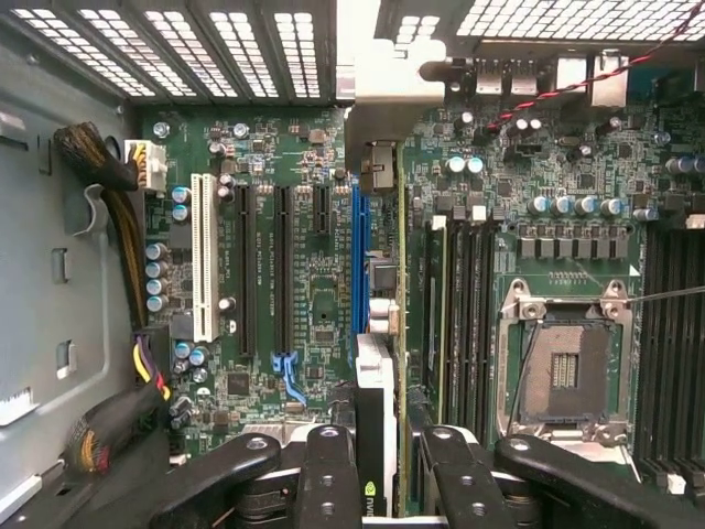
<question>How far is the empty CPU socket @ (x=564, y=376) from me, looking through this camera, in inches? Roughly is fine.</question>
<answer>It's 10 inches away.</answer>
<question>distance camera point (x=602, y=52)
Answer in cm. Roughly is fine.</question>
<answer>It's about 20 centimetres away.</answer>
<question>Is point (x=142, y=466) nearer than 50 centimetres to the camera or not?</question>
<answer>yes</answer>
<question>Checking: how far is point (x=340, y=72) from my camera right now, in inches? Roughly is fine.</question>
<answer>I'd say 7 inches.</answer>
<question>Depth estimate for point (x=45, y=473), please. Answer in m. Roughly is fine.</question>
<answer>It's 0.16 metres away.</answer>
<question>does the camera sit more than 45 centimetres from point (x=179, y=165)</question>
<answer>no</answer>
